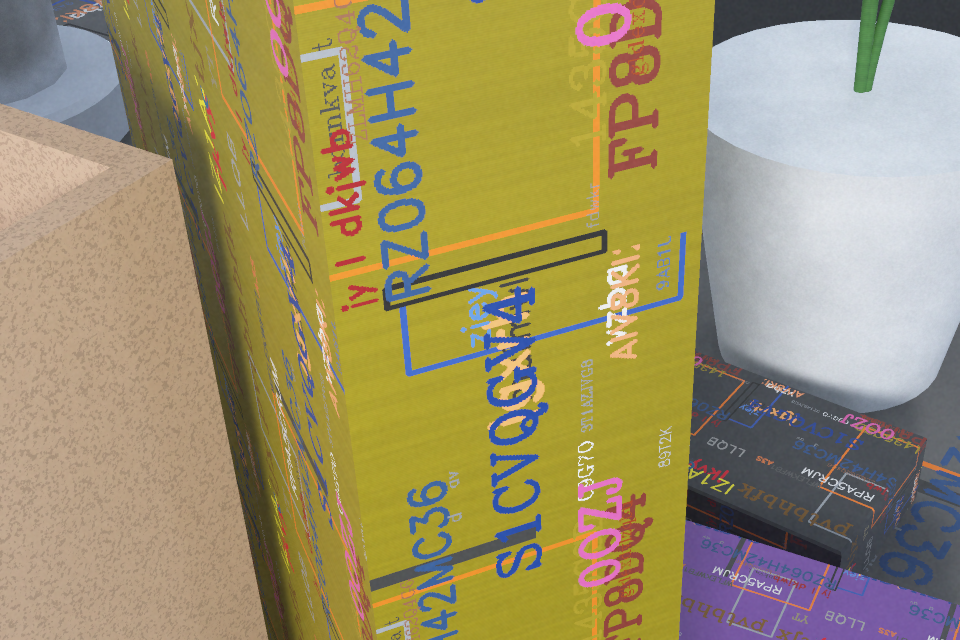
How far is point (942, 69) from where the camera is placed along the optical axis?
1.597 feet

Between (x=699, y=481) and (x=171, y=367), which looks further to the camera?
(x=699, y=481)

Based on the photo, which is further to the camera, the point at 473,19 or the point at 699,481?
the point at 699,481

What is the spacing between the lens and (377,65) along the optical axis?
155 millimetres

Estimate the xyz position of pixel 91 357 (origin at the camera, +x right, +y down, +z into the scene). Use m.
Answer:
(-0.064, 0.006, 0.224)

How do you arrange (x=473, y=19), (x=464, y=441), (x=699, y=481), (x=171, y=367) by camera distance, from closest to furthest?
(x=473, y=19) → (x=464, y=441) → (x=171, y=367) → (x=699, y=481)

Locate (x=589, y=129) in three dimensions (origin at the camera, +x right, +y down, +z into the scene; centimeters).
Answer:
(1.4, -2.4, 17.1)

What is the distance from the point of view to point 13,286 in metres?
0.206

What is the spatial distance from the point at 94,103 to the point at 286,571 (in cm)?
43.7

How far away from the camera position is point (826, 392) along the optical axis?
19.64 inches

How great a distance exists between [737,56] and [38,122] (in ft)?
1.054

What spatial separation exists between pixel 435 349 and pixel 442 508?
0.093 ft

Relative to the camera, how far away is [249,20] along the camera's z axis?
0.174m

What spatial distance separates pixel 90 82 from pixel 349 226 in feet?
1.857

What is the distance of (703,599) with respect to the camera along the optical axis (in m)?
0.371

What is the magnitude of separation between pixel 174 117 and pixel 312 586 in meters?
0.099

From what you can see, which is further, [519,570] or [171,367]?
[171,367]

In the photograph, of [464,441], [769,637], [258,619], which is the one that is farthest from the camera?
[769,637]

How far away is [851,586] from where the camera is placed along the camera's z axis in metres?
0.373

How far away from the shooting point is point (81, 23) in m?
0.843

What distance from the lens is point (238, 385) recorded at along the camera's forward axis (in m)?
0.296

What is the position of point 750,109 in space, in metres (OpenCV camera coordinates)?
(0.093, -0.072, 0.468)

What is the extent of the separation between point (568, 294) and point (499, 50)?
3.8cm
